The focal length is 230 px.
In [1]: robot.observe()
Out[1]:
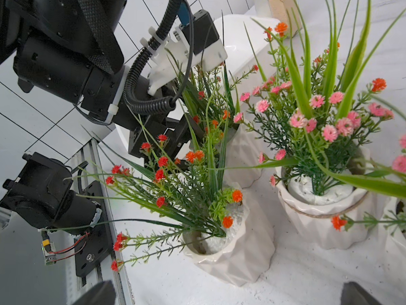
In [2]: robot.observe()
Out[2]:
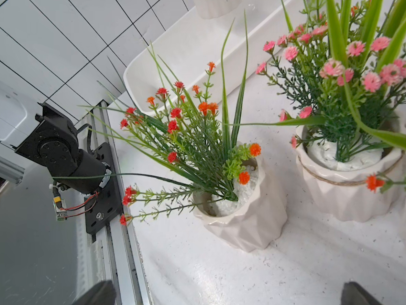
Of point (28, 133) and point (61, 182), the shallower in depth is point (28, 133).
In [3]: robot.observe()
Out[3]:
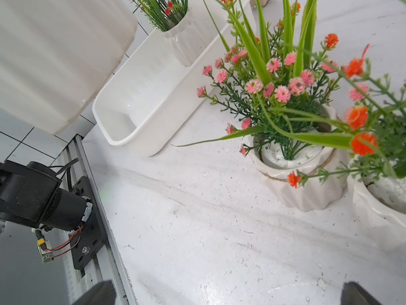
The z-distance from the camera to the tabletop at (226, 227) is 28.7 cm.
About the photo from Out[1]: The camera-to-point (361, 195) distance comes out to 17.3 cm.
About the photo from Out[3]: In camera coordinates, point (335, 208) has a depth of 22.4 cm.
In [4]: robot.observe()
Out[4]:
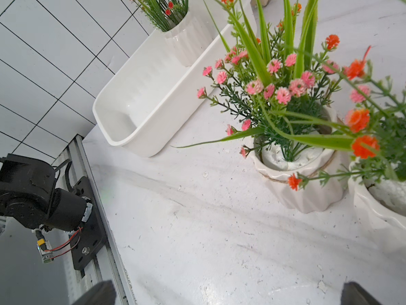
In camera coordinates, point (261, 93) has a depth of 16.4 cm.
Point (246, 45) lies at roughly 15.9 cm from the camera.
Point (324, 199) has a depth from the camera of 21.3 cm.
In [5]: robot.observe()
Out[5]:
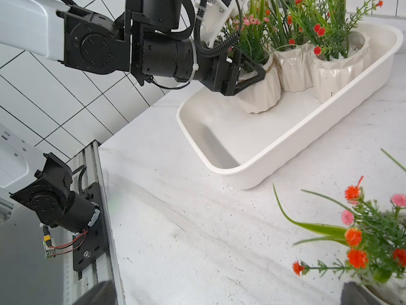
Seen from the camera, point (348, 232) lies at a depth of 11.8 cm.
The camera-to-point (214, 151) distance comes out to 46.2 cm.
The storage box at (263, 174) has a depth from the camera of 34.9 cm.
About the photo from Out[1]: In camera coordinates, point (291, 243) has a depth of 25.2 cm.
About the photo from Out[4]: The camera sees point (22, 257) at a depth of 53.7 cm.
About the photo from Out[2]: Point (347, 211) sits 19.7 cm from the camera.
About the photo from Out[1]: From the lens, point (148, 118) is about 23.6 cm away.
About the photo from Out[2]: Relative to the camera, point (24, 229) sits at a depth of 52.7 cm.
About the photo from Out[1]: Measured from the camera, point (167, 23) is 18.1 cm away.
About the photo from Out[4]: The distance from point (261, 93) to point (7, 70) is 64.3 cm.
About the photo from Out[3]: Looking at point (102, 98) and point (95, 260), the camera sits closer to point (95, 260).
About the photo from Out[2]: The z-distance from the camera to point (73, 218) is 45.4 cm.
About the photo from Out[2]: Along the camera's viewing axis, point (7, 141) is 34.1 cm out.
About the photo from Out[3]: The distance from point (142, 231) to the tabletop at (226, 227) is 15.2 cm.
